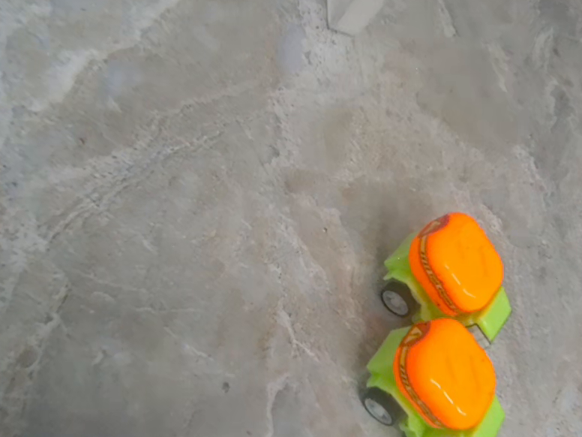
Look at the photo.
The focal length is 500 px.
Comparing the surface at [37, 35] and the surface at [544, 427], the smaller distance from the camera belongs to the surface at [37, 35].
Taking depth into account, the surface at [136, 336] and the surface at [246, 359] are 3 cm apart.
Judging by eye, the surface at [246, 359] is 16 cm from the camera.
Judging by eye, the surface at [79, 339] is 14 cm from the camera.
The camera is separated from the surface at [136, 336] by 15 cm.
From where the picture was taken, the surface at [430, 302] is about 16 cm away.
